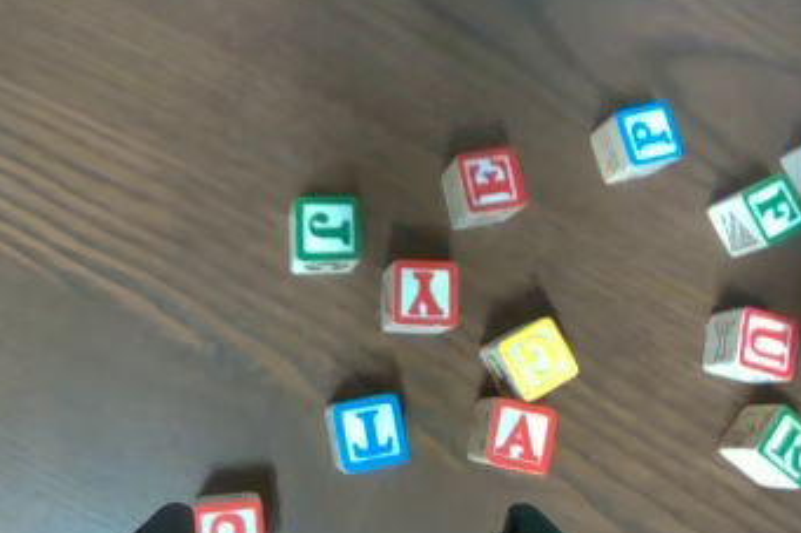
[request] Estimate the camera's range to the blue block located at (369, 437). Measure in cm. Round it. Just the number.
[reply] 34
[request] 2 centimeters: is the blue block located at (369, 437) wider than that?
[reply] yes
